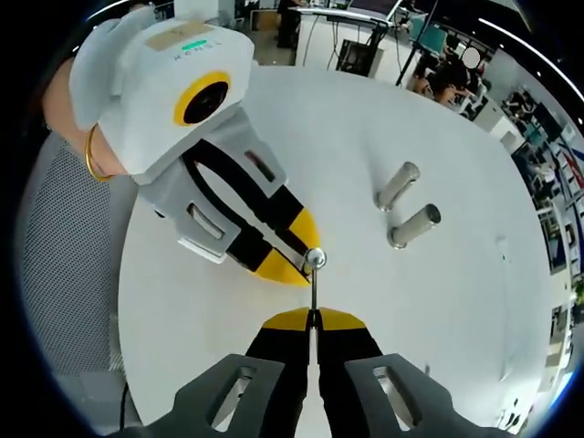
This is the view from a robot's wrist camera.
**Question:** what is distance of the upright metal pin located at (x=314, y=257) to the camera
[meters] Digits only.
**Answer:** 0.111

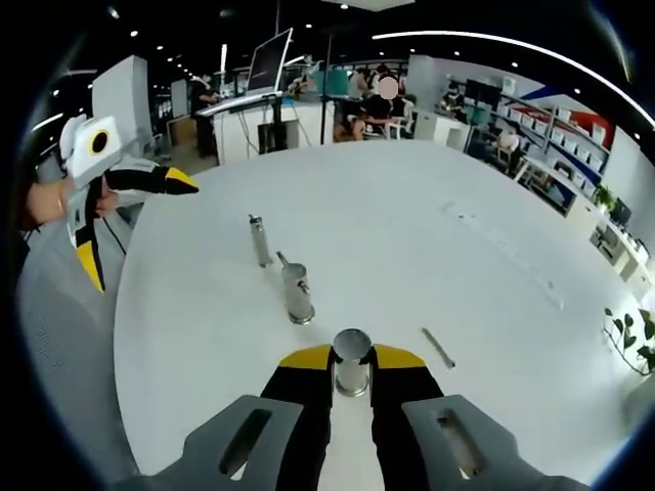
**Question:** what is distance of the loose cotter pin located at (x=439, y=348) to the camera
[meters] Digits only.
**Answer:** 0.181

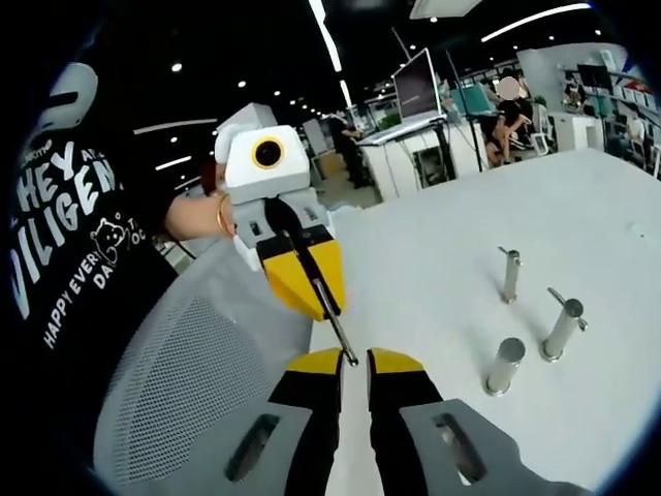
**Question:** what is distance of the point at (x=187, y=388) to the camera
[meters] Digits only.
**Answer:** 0.156

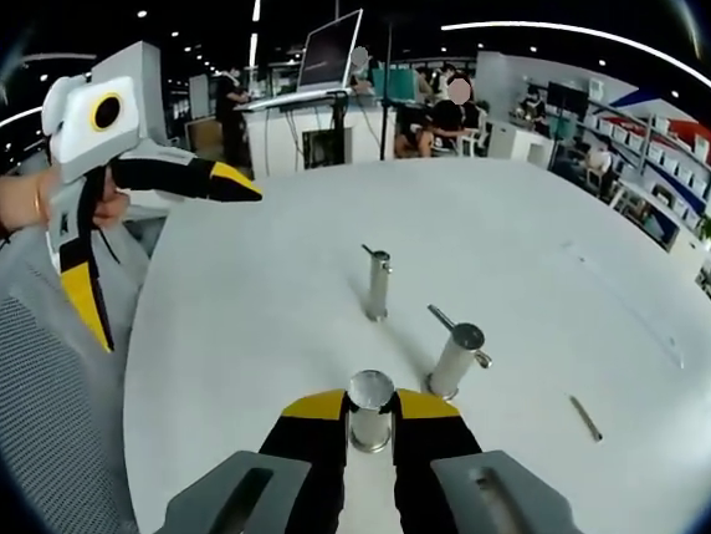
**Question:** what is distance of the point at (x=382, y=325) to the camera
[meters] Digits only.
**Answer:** 0.214

